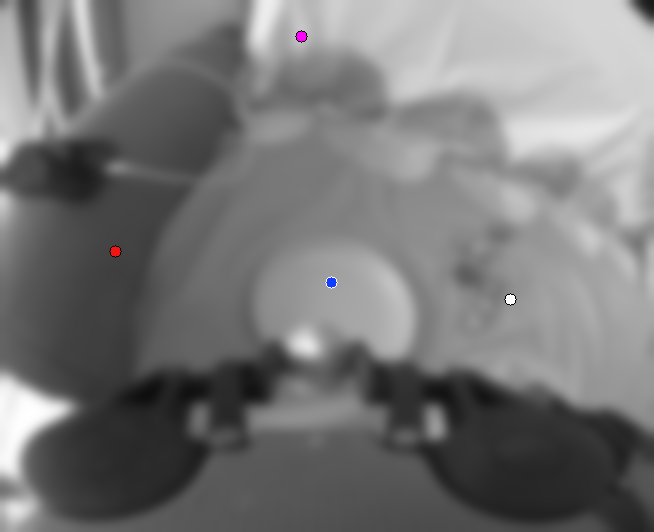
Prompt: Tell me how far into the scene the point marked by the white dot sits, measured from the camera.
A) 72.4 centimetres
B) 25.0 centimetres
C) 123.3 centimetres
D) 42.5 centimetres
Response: D

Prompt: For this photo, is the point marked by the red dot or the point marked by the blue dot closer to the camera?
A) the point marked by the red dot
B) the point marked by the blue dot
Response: A

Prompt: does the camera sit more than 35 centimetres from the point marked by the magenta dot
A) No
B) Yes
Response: B

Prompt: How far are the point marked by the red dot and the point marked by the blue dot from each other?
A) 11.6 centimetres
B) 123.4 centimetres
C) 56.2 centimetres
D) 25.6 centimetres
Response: D

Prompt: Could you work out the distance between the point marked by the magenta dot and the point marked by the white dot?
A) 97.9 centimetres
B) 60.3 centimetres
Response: B

